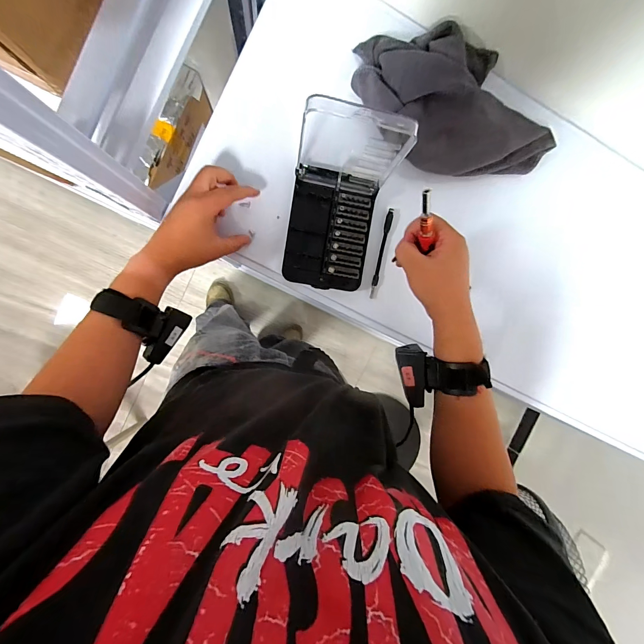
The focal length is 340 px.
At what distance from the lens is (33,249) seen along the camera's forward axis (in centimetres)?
124.6

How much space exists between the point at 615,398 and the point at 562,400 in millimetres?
154

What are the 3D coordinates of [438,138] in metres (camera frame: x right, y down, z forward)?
(0.152, -0.240, 0.437)

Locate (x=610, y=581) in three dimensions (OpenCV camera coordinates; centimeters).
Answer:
(88.7, 79.9, 103.0)

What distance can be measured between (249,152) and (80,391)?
343 millimetres

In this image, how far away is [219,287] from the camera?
4.214 feet

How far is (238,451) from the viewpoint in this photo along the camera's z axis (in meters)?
0.250

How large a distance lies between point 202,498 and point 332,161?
1.375 ft

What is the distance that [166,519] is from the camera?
0.189 m

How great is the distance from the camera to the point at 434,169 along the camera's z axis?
1.504 feet

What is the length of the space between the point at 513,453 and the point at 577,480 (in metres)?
0.359

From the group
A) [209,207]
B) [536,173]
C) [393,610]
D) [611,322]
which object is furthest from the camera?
[611,322]

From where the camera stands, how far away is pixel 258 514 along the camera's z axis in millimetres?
199

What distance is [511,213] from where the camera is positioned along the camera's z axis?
0.503m

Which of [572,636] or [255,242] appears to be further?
[255,242]

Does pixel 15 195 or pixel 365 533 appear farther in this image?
pixel 15 195

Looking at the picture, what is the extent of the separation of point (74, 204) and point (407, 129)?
53.61 inches

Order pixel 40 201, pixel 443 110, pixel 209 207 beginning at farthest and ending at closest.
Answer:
pixel 40 201
pixel 443 110
pixel 209 207

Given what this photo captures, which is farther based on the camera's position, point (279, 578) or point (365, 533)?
point (365, 533)

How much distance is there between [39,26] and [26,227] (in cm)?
119.7

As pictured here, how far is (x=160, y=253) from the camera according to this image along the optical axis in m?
0.371

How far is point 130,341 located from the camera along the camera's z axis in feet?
1.159

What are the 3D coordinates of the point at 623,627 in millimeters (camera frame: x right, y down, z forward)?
(903, 916, 1005)
